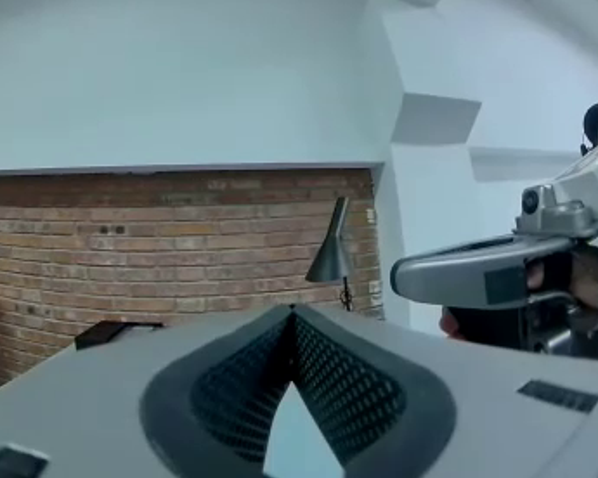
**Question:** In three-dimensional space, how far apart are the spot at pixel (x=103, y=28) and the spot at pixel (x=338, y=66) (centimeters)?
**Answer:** Approximately 106.3 cm

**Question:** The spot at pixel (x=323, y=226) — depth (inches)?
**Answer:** Approximately 41.5 in

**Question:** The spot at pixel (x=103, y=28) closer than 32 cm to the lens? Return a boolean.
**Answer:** False

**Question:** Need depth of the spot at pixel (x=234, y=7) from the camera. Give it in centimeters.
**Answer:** Approximately 82.6 cm

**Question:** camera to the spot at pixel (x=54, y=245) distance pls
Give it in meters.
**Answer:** Approximately 0.841 m

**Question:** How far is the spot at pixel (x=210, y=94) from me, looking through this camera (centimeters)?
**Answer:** Approximately 82.3 cm

